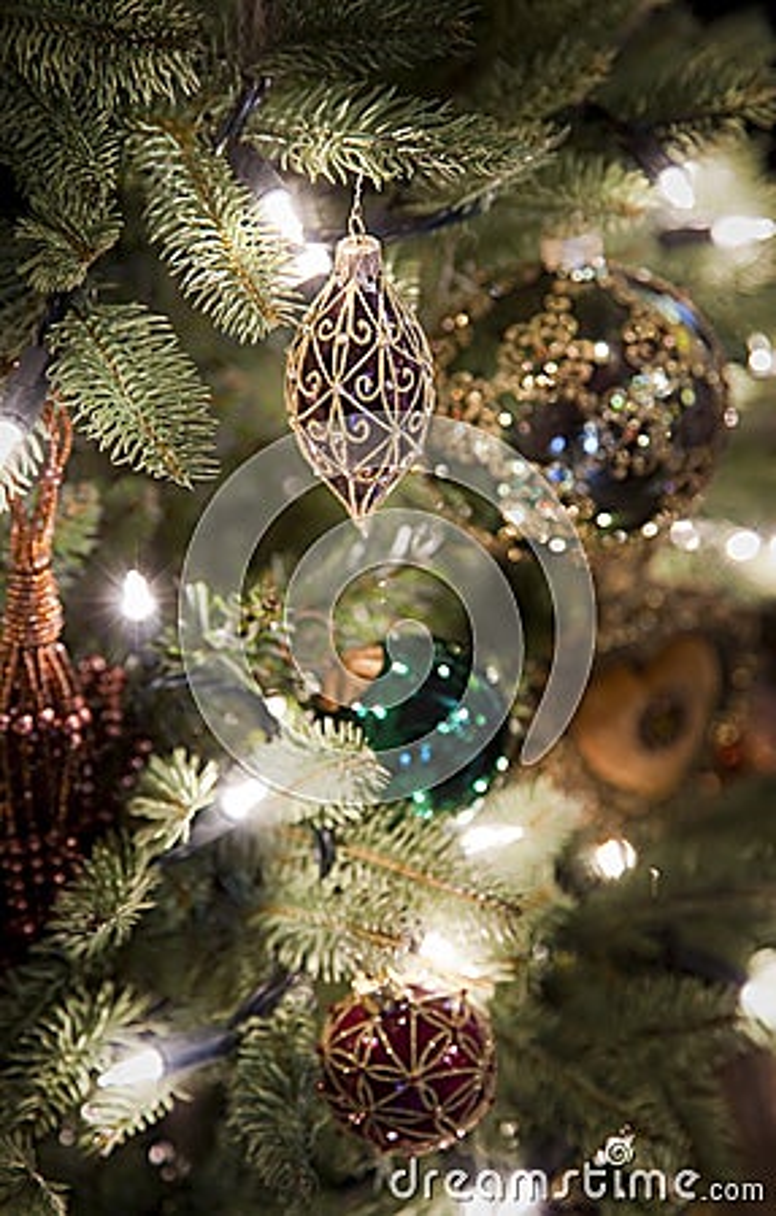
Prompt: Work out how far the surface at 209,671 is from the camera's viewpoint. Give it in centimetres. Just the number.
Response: 106.4

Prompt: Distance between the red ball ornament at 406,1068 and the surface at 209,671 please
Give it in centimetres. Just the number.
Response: 18.1

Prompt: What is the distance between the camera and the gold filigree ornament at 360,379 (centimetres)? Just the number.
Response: 93.9

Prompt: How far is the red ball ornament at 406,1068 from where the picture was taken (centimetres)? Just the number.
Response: 103.6

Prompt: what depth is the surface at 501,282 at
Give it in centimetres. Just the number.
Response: 112.4

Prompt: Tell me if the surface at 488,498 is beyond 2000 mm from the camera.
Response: no

